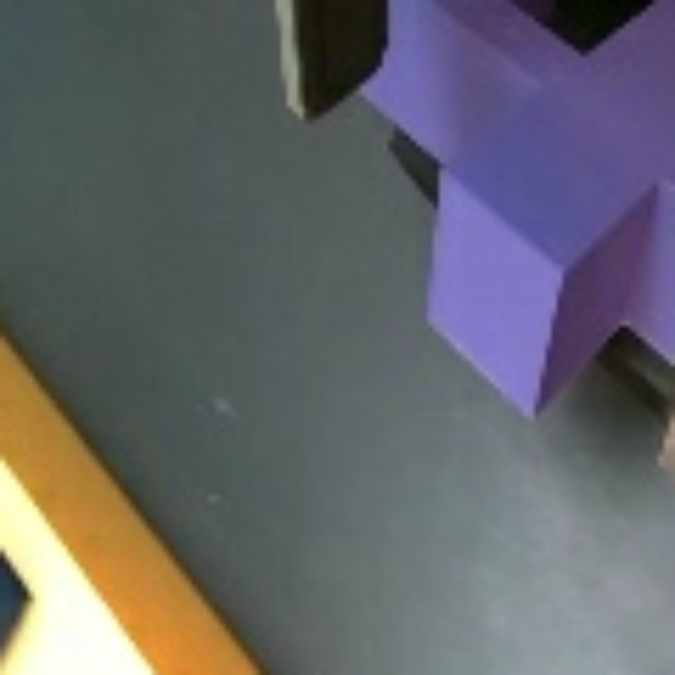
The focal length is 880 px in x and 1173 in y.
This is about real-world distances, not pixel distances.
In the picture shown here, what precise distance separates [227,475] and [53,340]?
0.088 meters

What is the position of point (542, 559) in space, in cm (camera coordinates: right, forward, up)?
(5.8, 24.2, -4.7)

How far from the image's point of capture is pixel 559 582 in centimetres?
23.8

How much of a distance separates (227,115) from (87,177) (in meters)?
0.062

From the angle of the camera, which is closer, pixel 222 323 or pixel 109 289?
pixel 222 323

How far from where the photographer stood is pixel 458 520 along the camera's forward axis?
25.5 centimetres

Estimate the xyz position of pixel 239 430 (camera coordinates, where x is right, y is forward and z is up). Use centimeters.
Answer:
(-3.2, 29.5, -2.3)

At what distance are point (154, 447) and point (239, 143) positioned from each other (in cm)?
8.4

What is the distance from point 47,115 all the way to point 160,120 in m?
0.055

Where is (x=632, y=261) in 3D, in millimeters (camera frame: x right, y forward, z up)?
(63, 182, 12)

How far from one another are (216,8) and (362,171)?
82 mm

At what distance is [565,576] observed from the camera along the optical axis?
23.8 centimetres

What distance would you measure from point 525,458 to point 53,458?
0.489 feet

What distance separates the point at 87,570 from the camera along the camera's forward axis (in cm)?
24.7

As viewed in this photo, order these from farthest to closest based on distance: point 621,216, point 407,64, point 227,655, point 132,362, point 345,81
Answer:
point 132,362 → point 227,655 → point 407,64 → point 345,81 → point 621,216

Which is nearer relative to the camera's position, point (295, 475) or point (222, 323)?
point (295, 475)

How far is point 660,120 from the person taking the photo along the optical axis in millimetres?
183

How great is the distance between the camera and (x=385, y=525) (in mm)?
265

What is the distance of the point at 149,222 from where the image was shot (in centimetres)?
32.9

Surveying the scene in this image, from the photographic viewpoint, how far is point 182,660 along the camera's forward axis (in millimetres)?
245

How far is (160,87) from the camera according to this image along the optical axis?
1.108 ft

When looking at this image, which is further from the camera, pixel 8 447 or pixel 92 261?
pixel 92 261

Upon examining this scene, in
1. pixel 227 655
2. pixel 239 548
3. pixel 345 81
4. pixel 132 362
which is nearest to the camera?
pixel 345 81
